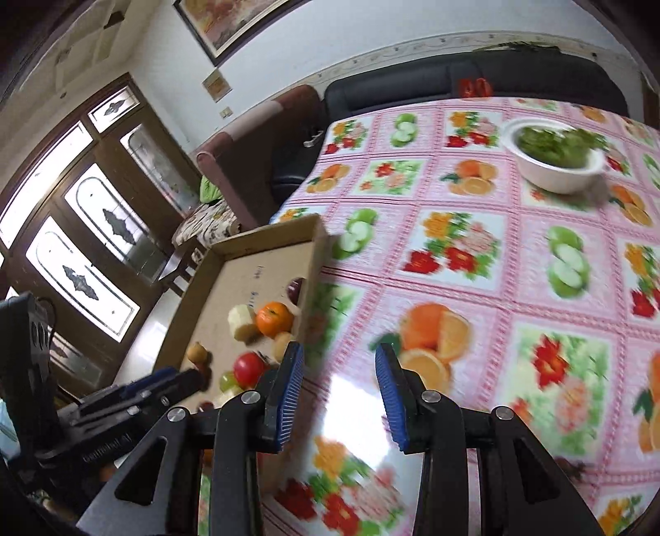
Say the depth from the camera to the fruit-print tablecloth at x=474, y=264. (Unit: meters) It's about 0.213 m away.
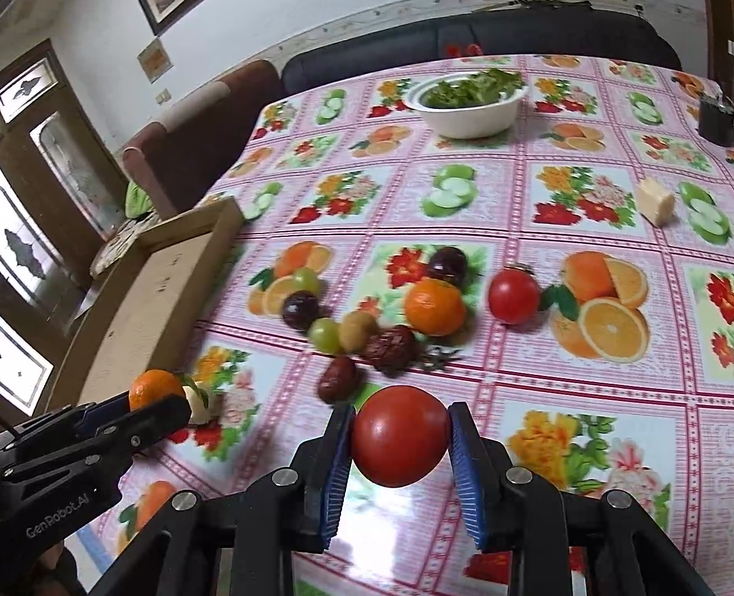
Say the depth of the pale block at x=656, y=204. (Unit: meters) It's about 0.189 m away.
